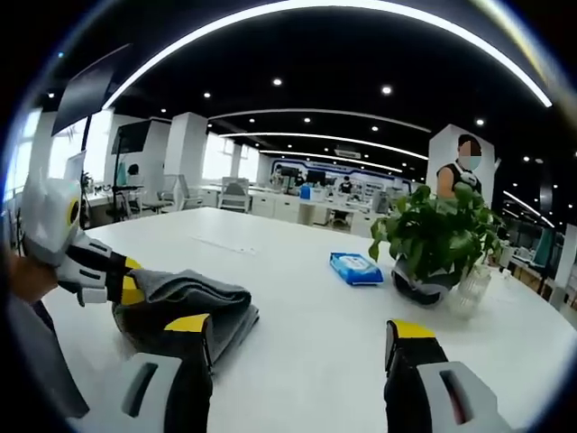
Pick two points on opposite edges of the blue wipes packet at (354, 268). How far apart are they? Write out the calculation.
Actual size ≈ 13.0 cm
Edge pixels: (334, 268), (379, 268)
Apparent size = 379 - 334 = 45 px
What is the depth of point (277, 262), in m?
0.562
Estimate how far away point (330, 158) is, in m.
5.457
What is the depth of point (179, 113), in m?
3.166
